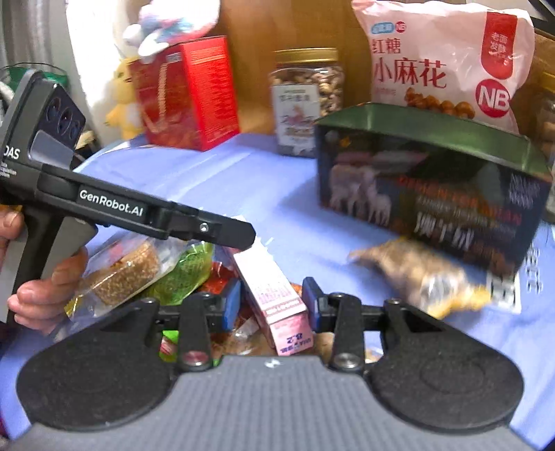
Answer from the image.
### Find the distance between point (410, 22) and the camera. Use centimetres. Roughly is fine. Answer in a sentence.
It's roughly 19 cm from the lens.

### Which of these is closer to the viewer: point (402, 423) or point (368, 292)? Tell me briefly.
Looks like point (402, 423).

### I want to know how far point (204, 233) is from the camera. Use centimetres. Roughly is fine. Answer in a sentence.
It's 15 cm away.

### Could you tell me how far apart point (215, 100) and point (204, 233) really are in centimetres? Roughly is fine. Answer in a sentence.
The distance is about 34 cm.

### How far do you reckon point (410, 22) is from point (103, 205) in centimetres? Roughly is fine. Answer in a sentence.
It's about 34 cm.

### So how far away from us is point (215, 100) in this picture in centimetres? Roughly is fine. Tell me briefly.
Approximately 40 cm.

### What's the spatial distance between point (279, 304) and point (368, 292) in centimetres? Roughly is fine. Tell me briefly.
roughly 8 cm

### Is point (103, 205) in excess of 20 cm from the lens?
No

